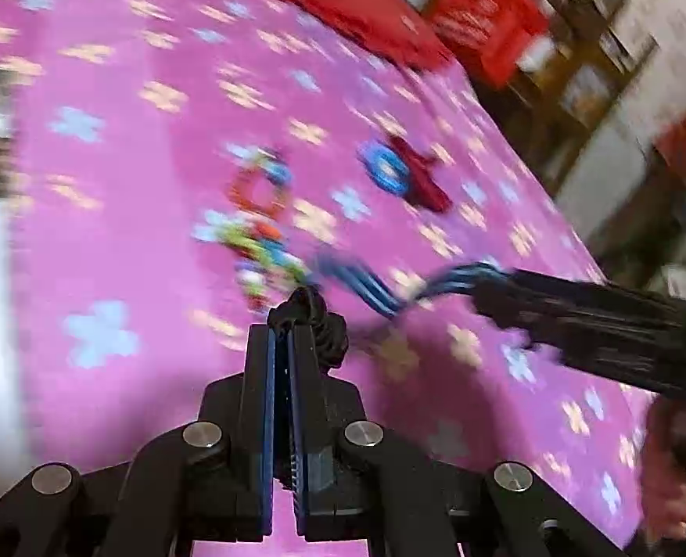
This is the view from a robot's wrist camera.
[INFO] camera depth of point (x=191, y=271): 27.6 cm
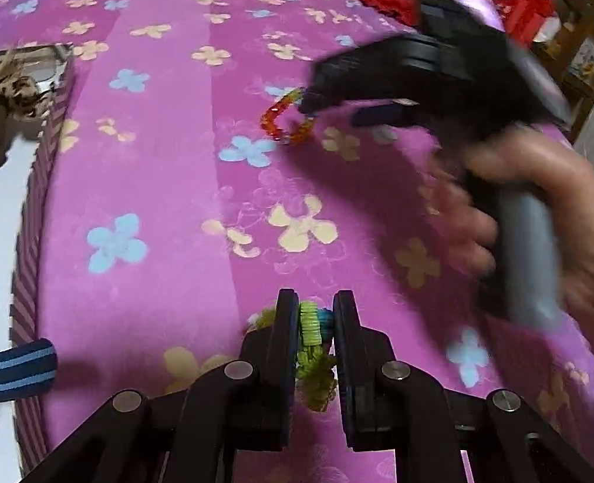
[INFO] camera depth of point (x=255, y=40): 36.9 cm
